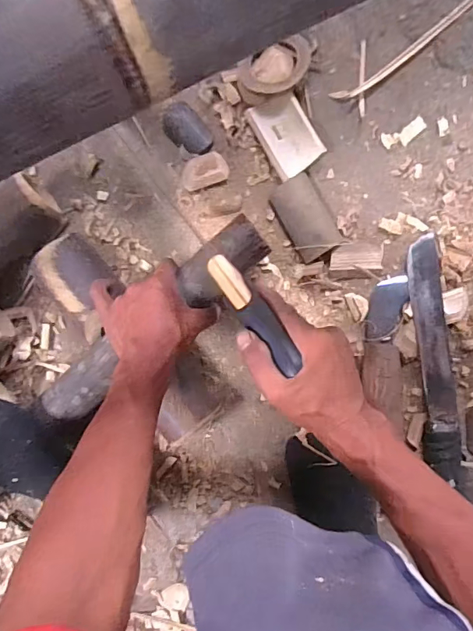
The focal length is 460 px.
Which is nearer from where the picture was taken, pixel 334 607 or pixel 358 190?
pixel 334 607

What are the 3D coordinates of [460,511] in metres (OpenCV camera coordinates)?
(0.179, 0.157, 0.349)

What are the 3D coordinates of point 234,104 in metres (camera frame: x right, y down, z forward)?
(-0.003, -0.245, 0.601)

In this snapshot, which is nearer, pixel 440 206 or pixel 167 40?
pixel 167 40

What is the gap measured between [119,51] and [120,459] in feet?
0.897

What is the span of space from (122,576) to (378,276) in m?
0.438

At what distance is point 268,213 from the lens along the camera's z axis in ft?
1.950

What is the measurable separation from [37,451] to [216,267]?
0.967 ft

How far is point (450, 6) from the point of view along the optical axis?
0.576m

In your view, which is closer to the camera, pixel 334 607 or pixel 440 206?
pixel 334 607

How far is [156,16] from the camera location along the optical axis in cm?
22.2

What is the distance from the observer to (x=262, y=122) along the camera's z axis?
0.588 m

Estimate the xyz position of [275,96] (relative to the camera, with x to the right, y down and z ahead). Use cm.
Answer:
(4.5, -24.6, 58.1)

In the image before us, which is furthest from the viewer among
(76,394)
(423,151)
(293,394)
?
(423,151)

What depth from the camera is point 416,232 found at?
22.62 inches

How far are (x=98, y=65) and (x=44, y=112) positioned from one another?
0.114 feet

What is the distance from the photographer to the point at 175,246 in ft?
1.966

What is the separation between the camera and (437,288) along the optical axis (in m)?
0.560

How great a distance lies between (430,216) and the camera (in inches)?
22.77

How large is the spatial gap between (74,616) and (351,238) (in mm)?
488

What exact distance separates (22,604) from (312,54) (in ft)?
2.031

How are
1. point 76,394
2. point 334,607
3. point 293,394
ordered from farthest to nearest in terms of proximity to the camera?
point 76,394, point 293,394, point 334,607

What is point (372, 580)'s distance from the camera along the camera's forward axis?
212 mm
